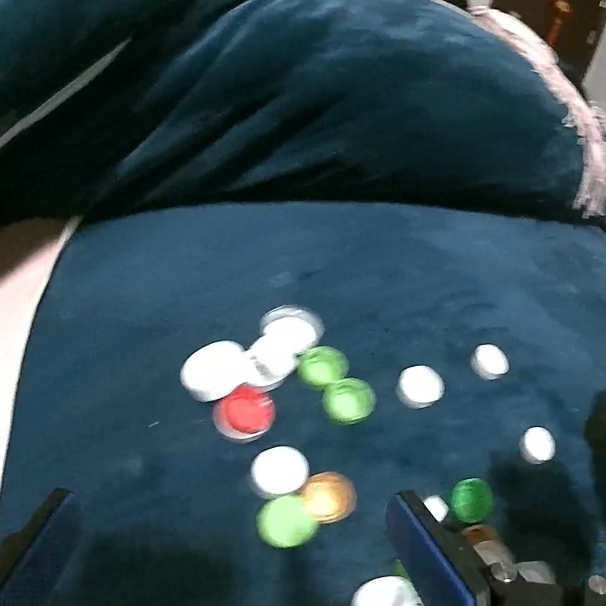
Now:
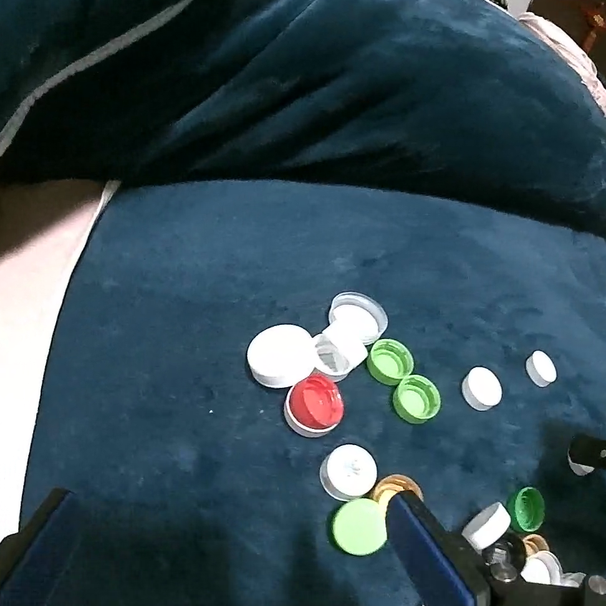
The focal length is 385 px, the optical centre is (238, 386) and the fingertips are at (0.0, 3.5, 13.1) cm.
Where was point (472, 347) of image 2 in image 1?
[411, 347]
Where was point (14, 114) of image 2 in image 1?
out of view
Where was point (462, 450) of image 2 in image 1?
[398, 446]
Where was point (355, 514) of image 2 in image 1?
[283, 510]
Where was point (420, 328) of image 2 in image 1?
[355, 333]
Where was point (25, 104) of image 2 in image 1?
out of view
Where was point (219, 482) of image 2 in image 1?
[162, 486]
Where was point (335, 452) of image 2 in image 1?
[262, 455]
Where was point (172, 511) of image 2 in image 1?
[121, 514]
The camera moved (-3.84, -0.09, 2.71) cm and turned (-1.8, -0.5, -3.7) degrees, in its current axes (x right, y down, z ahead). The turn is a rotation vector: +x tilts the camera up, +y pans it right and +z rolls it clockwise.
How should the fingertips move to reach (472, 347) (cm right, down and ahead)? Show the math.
Same point in image 1: (411, 347)
Lens distortion: too large to triangulate
Depth by eye ≈ 27.3 cm
Right of the camera ≈ 19.2 cm
Down from the camera ≈ -3.2 cm
From the fingertips = (right, down, depth) - fingertips = (19.2, -3.2, 27.3) - (0.0, 3.5, 13.1) = (19.2, -6.7, 14.2) cm
Between the fingers? no
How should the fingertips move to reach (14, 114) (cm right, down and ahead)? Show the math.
Same point in image 1: out of view, so can't triangulate
Depth by eye ≈ 17.3 cm
Right of the camera ≈ -14.8 cm
Down from the camera ≈ -18.0 cm
From the fingertips = (right, down, depth) - fingertips = (-14.8, -18.0, 17.3) - (0.0, 3.5, 13.1) = (-14.8, -21.5, 4.2) cm
Between the fingers? no
